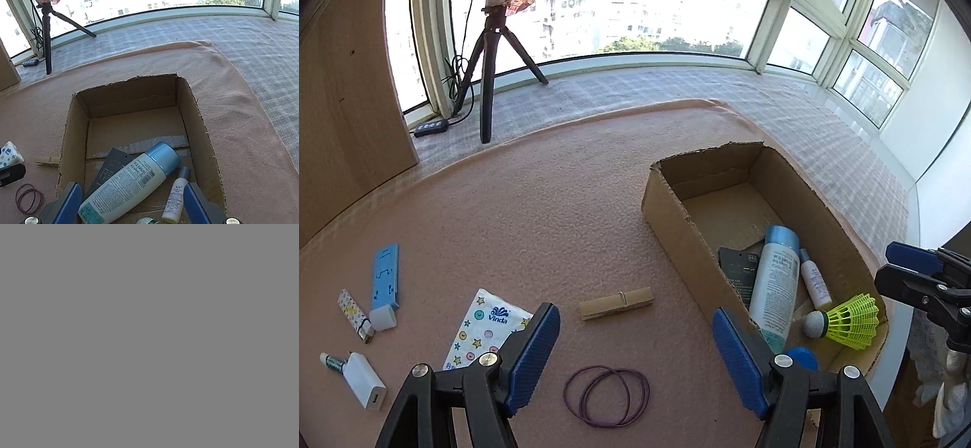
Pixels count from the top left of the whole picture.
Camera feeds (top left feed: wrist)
The physical width of the blue-capped bottle at (127,186) comes out to 2 inches.
As far as I can tell, the small white bottle at (175,198) is 8 inches from the camera.
